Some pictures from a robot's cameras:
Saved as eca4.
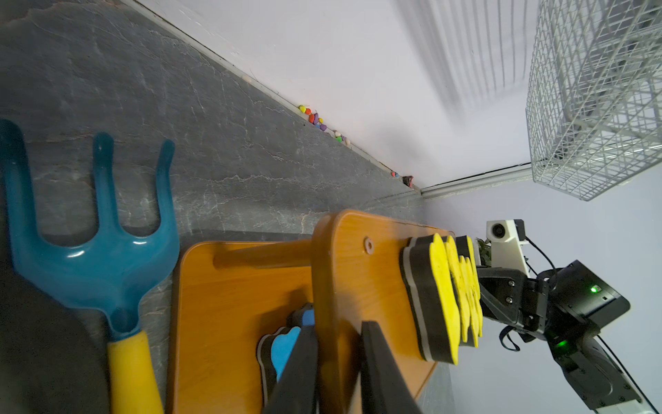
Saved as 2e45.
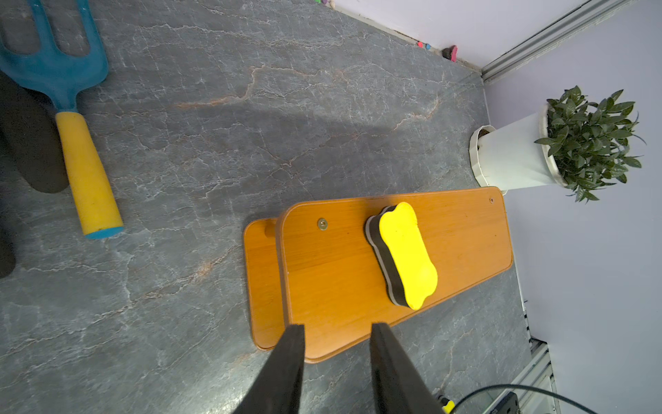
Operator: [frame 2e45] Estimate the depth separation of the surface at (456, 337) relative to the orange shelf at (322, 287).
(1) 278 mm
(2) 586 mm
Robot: (1) 278 mm
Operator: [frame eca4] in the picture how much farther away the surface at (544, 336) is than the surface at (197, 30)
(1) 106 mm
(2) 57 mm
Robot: (1) 106 mm
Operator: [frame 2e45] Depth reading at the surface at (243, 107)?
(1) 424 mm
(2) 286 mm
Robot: (2) 286 mm
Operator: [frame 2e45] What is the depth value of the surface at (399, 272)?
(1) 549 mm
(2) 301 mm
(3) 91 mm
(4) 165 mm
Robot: (4) 165 mm
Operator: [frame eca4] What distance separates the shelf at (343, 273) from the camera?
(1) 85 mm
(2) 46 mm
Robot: (1) 85 mm
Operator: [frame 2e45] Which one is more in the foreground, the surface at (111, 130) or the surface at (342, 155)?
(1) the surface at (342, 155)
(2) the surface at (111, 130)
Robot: (2) the surface at (111, 130)
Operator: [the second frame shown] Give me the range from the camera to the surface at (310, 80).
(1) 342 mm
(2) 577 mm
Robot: (1) 342 mm
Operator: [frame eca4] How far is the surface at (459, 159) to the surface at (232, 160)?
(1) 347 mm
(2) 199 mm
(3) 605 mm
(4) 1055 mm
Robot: (3) 605 mm
